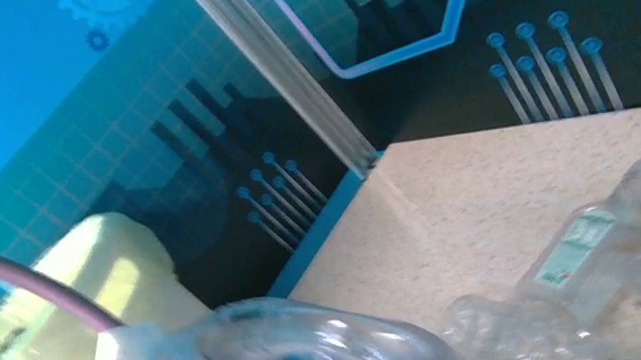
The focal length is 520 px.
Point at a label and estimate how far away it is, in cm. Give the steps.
Pixel: (582, 237)
Edges: (544, 284), (602, 211)
Span in the image = √((602 - 544)² + (284 - 211)²) = 93 px
Actual span ≈ 7.7 cm
Distance = focal length × actual span / span in the image = 520 × 7.7 / 93 = 43.1 cm
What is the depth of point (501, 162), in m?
0.637
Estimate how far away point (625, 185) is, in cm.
43.2
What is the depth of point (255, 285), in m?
0.837
